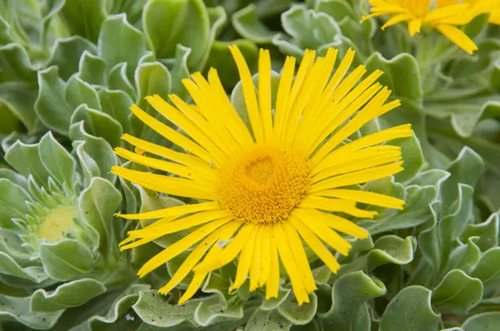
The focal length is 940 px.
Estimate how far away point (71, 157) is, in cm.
19.9
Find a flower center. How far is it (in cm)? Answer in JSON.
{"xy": [264, 184], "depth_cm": 18.8}
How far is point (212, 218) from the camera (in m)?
0.185
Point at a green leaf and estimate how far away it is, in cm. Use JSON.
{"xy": [101, 211], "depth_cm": 19.0}
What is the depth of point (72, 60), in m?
0.227
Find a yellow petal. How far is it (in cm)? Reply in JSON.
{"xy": [248, 93], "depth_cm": 19.4}
